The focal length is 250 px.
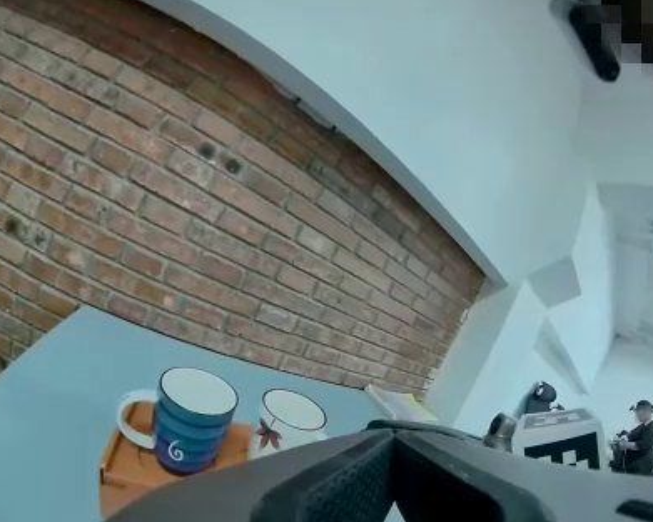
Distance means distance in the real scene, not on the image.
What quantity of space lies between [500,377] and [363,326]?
73.2 cm

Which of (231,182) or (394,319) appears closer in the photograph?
(231,182)

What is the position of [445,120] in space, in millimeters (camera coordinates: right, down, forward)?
(318, -422, 653)

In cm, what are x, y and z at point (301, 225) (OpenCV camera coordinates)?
(-6.7, -9.3, 69.1)

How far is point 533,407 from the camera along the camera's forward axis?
1459mm

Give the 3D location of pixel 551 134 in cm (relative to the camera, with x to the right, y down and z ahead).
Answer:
(103.1, -68.8, 89.1)

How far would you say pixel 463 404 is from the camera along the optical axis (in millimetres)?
803

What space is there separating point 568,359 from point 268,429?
8.972ft

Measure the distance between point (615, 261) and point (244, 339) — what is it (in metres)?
3.84

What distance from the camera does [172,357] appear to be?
51.9 cm

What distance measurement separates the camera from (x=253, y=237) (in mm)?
650

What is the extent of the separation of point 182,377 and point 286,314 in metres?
0.48

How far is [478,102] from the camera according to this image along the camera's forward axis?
692 millimetres

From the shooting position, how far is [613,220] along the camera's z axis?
63.07 inches

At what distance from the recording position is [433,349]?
3.103 feet

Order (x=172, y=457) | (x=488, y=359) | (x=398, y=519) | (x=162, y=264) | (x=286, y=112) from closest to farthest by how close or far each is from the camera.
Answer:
1. (x=172, y=457)
2. (x=398, y=519)
3. (x=162, y=264)
4. (x=286, y=112)
5. (x=488, y=359)

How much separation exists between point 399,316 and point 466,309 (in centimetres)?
39.4

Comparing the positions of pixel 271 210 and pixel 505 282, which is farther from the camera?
pixel 505 282

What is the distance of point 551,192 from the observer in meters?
0.91

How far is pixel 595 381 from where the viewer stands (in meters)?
2.62

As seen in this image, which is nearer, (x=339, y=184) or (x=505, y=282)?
(x=339, y=184)

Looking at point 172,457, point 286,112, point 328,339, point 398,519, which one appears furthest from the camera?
point 328,339

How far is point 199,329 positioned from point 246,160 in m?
0.43
